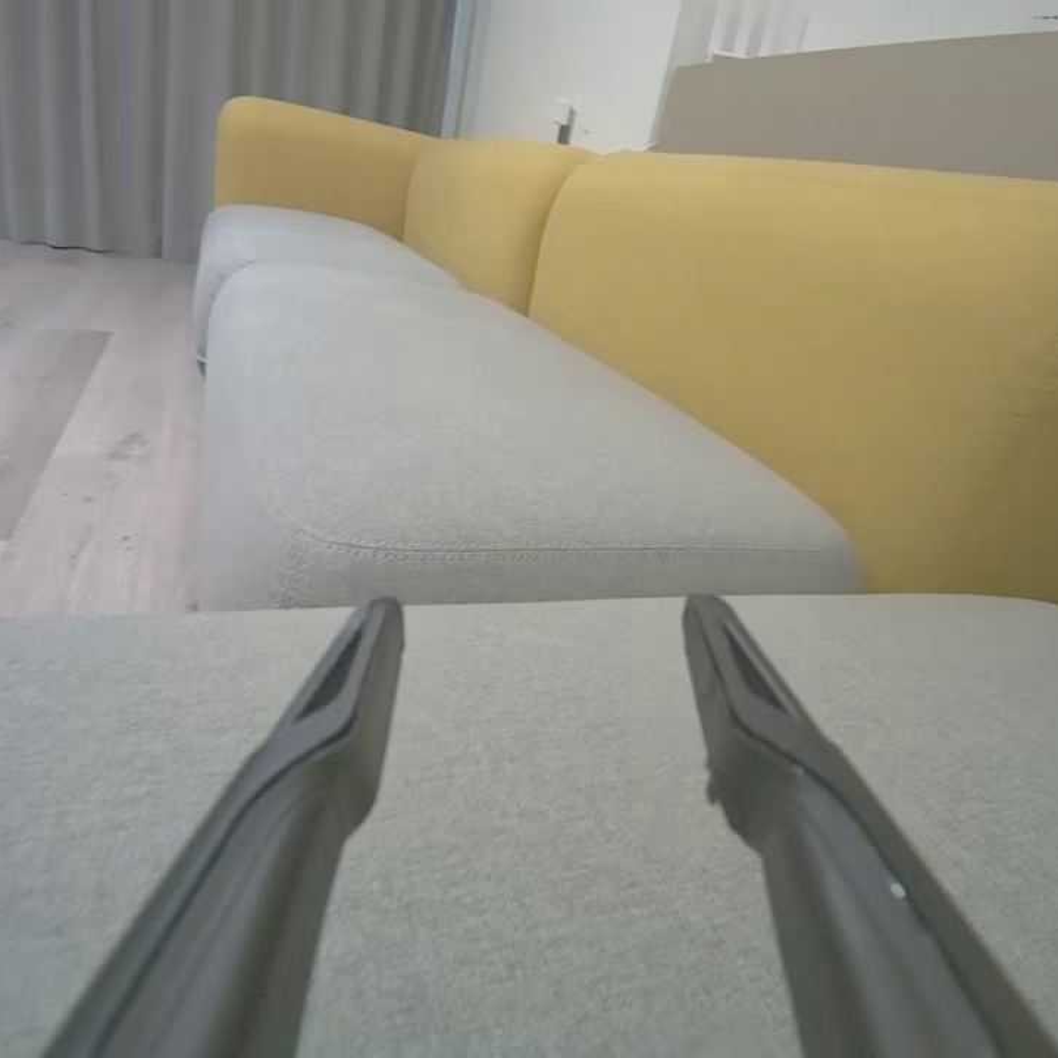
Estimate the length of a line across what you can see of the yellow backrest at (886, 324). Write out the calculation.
Physical size ≈ 43.0 cm
Endpoints: (865, 564), (901, 170)
Size in the image = √((901 - 865)² + (564 - 170)²) = 396 px
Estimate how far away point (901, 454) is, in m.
0.697
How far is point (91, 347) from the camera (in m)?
1.727
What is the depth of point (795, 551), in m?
0.638
